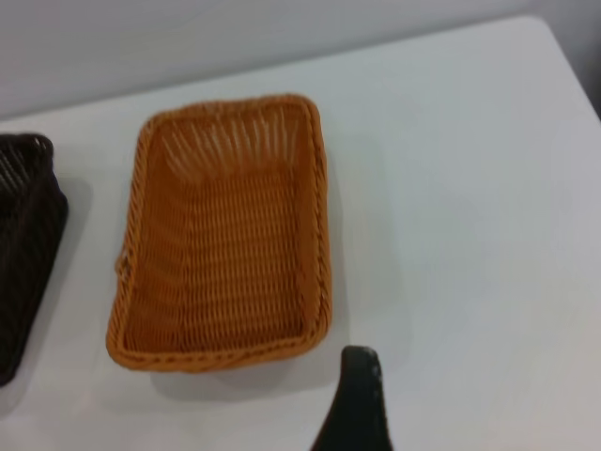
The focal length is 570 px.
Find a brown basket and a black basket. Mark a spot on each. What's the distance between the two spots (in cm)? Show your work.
Brown basket: pixel (223, 287), depth: about 58.9 cm
Black basket: pixel (32, 199), depth: about 59.5 cm
Offset across the image: about 21.7 cm
Depth offset = 59.5 - 58.9 = 0.6 cm
Straight-line distance = sqrt(offset across the image^2 + depth offset^2) = sqrt(21.7^2 + 0.6^2) = 21.7 cm
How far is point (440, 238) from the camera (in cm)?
58.0
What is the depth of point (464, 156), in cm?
62.9
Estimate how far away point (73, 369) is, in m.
0.572
